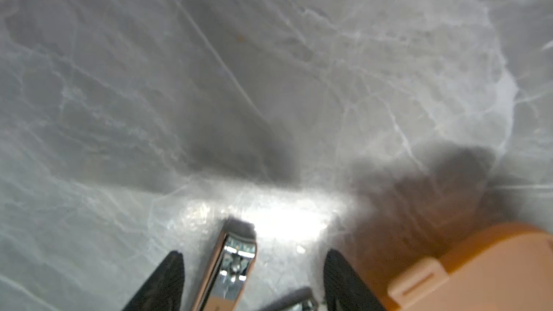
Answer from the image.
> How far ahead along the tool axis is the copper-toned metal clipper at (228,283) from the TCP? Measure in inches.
0.5
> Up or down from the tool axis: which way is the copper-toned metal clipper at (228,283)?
down
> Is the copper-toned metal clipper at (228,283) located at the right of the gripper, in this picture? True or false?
False
